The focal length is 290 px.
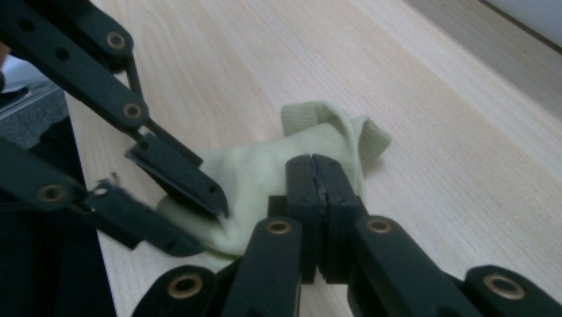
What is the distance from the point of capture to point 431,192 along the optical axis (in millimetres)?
129

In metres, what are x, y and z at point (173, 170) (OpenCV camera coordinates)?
(-0.037, 0.004, 0.101)

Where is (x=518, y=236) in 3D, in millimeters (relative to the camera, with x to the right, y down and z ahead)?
(95, 31, 116)

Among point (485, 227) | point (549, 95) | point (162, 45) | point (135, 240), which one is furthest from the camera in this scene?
point (162, 45)

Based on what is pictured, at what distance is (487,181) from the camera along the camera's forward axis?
127 millimetres

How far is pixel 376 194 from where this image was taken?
0.132 metres

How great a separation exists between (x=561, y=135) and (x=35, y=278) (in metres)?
0.348

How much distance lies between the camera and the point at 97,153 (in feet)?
0.552

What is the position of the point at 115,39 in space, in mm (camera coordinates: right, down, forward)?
(-55, -39, 97)

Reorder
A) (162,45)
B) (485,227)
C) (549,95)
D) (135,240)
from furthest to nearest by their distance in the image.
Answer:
(162,45) > (549,95) > (485,227) > (135,240)

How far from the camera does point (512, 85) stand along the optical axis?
0.144 meters

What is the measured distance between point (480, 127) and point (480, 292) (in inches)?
4.46

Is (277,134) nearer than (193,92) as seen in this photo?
Yes

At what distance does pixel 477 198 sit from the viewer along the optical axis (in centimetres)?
12.4

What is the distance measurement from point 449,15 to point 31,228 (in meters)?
0.350

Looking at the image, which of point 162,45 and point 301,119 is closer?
point 301,119

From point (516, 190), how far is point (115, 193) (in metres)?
0.155

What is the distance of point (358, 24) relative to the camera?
0.585 feet

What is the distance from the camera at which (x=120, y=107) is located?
0.097 m

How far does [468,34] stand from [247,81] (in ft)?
0.416

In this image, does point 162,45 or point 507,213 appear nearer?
point 507,213

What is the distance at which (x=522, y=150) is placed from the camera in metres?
0.130
